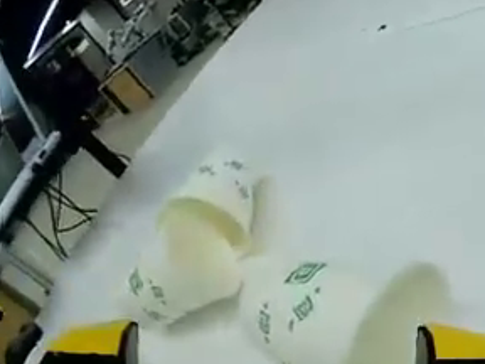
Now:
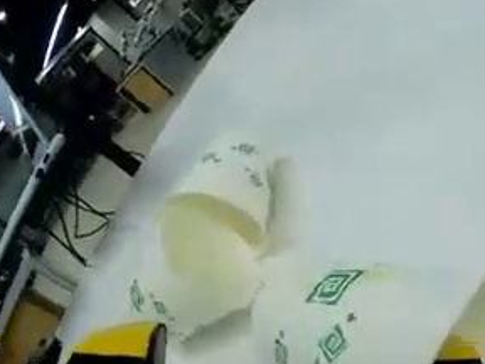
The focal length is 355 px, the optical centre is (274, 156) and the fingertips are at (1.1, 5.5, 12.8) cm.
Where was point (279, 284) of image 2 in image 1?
[260, 275]
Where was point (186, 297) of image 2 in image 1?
[178, 285]
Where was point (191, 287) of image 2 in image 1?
[183, 276]
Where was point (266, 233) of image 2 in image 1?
[250, 237]
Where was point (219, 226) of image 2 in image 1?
[209, 229]
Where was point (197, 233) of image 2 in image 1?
[192, 232]
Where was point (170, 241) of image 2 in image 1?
[168, 238]
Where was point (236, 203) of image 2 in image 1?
[227, 210]
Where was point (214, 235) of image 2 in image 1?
[204, 235]
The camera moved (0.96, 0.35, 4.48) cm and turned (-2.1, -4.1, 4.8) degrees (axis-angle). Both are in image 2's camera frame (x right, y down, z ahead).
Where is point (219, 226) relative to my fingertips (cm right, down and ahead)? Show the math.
Match in image 1: (209, 229)
Lens distortion: small
Without the rotation = (209, 229) rotated by (2.1, 4.1, -4.8) degrees = (241, 219)
Shift in x = 241 - 219 = 22 px
Pixels from centre = 241 - 274 = -33 px
Depth = (focal length × move right - pixels from centre × move ahead) / shift = (355 × 0.96 - (-33) × 4.48) / 22 = (340.8 - (-147.84)) / 22 = 488.64 / 22 = 22.2 cm
Right of the camera = (x - centre x) × depth / focal length = (219 - 274) × 22.2 / 355 = -3.4 cm
Down from the camera = (y - centre y) × depth / focal length = (226 - 156) × 22.2 / 355 = 4.4 cm
Offset = (right, down, depth) - fingertips = (-3.4, 4.4, 22.2) - (1.1, 5.5, 12.8) = (-4.5, -1.1, 9.4) cm
Would the fingertips close on that exact spot? no
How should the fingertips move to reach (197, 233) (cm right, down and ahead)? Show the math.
Match in image 1: (192, 232)
Lens distortion: small
Without the rotation = (192, 232) rotated by (2.1, 4.1, -4.8) degrees = (225, 223)
Shift in x = 225 - 197 = 28 px
Pixels from centre = 225 - 274 = -49 px
Depth = (focal length × move right - pixels from centre × move ahead) / shift = (355 × 0.96 - (-49) × 4.48) / 28 = (340.8 - (-219.52)) / 28 = 560.32 / 28 = 20.0 cm
Right of the camera ≈ -4.5 cm
Down from the camera ≈ 4.5 cm
Offset = (right, down, depth) - fingertips = (-4.5, 4.5, 20.0) - (1.1, 5.5, 12.8) = (-5.6, -1.0, 7.2) cm
Would the fingertips close on that exact spot? no
